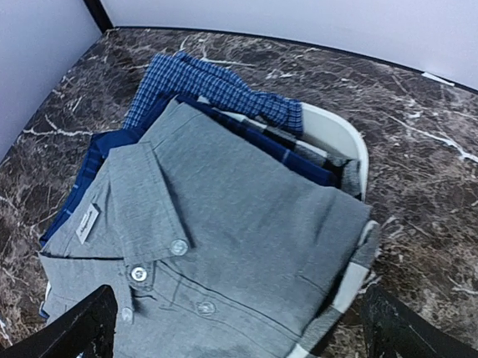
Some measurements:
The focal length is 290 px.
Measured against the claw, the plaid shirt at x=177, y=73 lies left.
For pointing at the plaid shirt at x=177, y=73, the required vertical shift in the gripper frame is up.
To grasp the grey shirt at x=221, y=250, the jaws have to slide left.
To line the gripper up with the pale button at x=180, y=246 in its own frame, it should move 4 centimetres left and 5 centimetres down.
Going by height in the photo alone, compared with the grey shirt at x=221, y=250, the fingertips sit lower.
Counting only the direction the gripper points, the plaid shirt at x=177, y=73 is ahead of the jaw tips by 26 centimetres.
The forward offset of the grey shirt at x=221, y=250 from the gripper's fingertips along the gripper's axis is 9 centimetres.
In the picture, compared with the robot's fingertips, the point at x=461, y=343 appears lower.
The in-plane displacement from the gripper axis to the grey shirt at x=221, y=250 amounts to 1 centimetre left and 6 centimetres down.
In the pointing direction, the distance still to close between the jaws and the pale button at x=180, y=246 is 9 centimetres.
